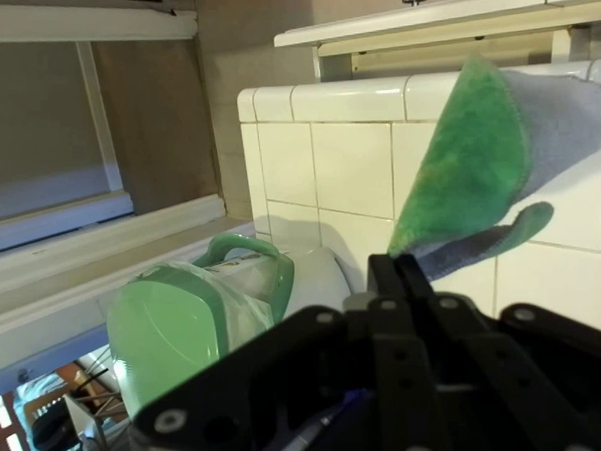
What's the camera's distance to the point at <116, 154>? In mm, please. 3129 mm.
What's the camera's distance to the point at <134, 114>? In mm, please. 2793 mm.
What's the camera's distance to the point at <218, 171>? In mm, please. 2342 mm.
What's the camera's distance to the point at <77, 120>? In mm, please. 2904 mm.
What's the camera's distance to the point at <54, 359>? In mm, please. 1663 mm.
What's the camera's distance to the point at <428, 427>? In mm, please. 74 mm.
